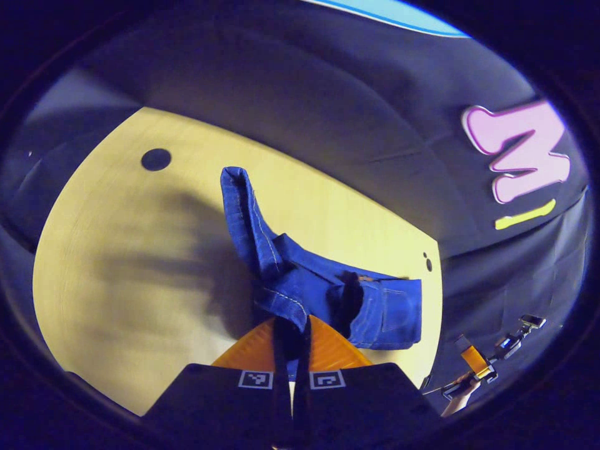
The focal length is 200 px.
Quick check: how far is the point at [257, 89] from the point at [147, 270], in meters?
0.313m
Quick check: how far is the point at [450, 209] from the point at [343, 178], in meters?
0.319m
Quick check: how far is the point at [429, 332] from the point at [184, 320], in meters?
0.745m
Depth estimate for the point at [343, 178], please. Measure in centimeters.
42.6cm
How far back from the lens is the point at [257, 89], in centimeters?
20.6cm
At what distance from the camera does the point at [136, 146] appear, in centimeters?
24.7cm
